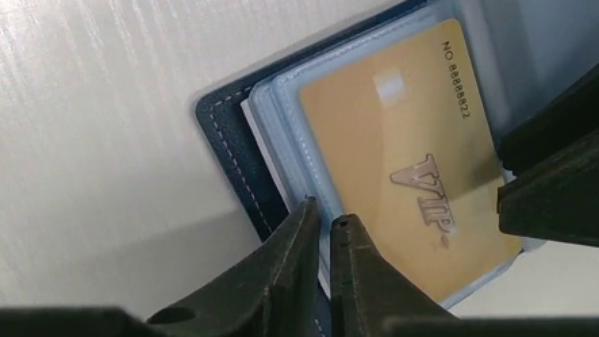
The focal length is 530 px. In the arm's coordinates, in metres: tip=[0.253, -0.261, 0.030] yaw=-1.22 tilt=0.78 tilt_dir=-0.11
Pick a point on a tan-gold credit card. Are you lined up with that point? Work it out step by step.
Tan-gold credit card: at (410, 153)
Going straight down, the gripper lands at: (317, 221)
Gap right in the picture ≈ 0.030 m
Gap up in the picture ≈ 0.018 m
Picture right, in the arm's axes = (cos(yaw), sin(yaw)) = (cos(-1.22), sin(-1.22)) = (0.344, -0.939)
Picture up, in the arm's axes = (-sin(yaw), cos(yaw)) = (0.939, 0.344)
Move = gap right × picture right + gap up × picture up = 0.030 × (0.344, -0.939) + 0.018 × (0.939, 0.344) = (0.027, -0.022) m
New position = tip + move = (0.253, -0.261) + (0.027, -0.022) = (0.280, -0.283) m
Distance to move = √(0.027² + (-0.022)²) = 0.035 m
Lined up (within 0.02 m)? 0.035 ≥ 0.02, so no
